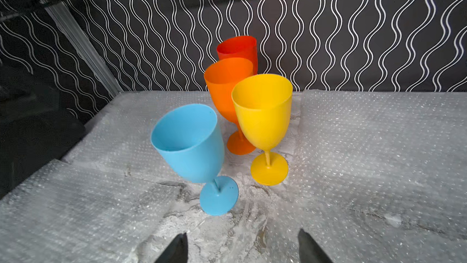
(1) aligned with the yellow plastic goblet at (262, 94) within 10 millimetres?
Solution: no
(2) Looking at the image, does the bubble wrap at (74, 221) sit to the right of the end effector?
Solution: no
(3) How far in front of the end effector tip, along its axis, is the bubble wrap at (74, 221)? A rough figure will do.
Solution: approx. 19 centimetres
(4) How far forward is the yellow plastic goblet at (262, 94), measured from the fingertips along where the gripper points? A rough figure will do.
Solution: approx. 23 centimetres
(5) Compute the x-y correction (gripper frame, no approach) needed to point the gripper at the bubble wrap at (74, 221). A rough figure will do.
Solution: 34 centimetres to the left, 20 centimetres down
